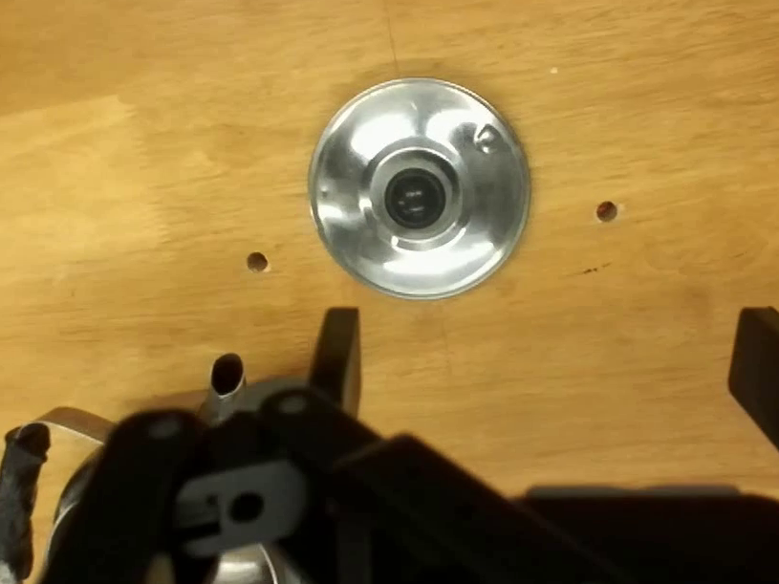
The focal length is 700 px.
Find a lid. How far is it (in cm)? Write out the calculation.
Pixel: (418, 169)
Endpoints: (309, 188), (529, 188)
Apparent size = 529 − 309 = 220 px
Actual size ≈ 9.2 cm
Distance from the camera = focal length × actual size ÷ apparent size = 700 × 9.2 ÷ 220 = 29.3 cm
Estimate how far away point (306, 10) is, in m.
0.287
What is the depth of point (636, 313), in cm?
30.6
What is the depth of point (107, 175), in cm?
31.1
